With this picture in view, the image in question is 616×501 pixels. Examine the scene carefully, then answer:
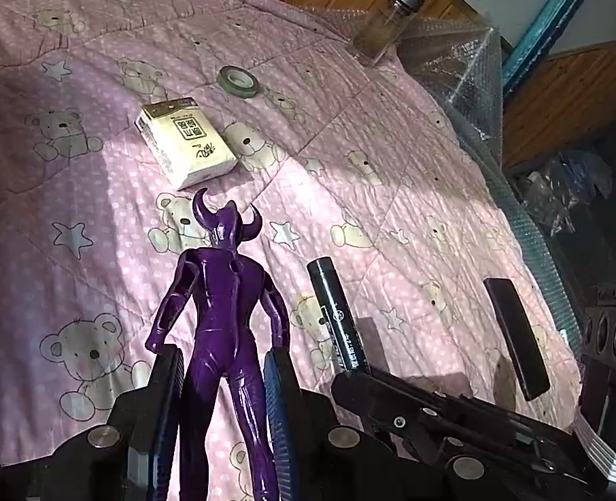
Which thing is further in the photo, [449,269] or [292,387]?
[449,269]

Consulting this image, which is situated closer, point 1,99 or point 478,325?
point 1,99

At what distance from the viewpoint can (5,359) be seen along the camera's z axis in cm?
17.5

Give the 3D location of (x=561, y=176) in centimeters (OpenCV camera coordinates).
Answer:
(120.3, -32.9, 167.1)

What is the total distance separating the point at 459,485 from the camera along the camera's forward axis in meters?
0.069

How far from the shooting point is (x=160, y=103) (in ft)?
1.036

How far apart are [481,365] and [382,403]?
0.317 meters

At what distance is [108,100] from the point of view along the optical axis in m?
0.323

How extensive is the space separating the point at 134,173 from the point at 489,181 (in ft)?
2.346

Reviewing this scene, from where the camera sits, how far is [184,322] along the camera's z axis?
0.256 meters

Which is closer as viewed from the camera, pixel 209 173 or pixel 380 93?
pixel 209 173

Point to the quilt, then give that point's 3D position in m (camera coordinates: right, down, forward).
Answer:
[4, 209], at (-0.192, -0.027, 0.215)

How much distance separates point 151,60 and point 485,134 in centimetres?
88.6

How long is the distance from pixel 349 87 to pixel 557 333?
0.544 m

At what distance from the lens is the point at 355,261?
0.394 m

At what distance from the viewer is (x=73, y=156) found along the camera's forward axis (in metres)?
0.271

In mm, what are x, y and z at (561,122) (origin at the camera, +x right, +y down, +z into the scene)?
(1100, -520, 1479)

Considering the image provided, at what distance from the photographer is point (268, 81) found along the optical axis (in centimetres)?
49.7
